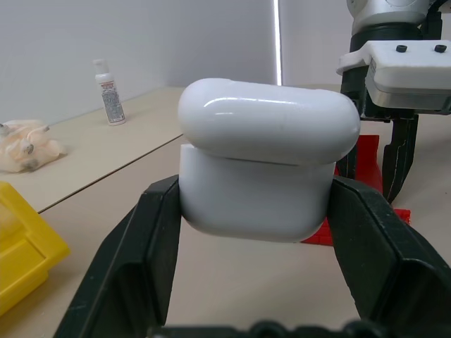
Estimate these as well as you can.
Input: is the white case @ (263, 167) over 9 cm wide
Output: No
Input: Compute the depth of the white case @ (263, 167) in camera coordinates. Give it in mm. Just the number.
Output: 83
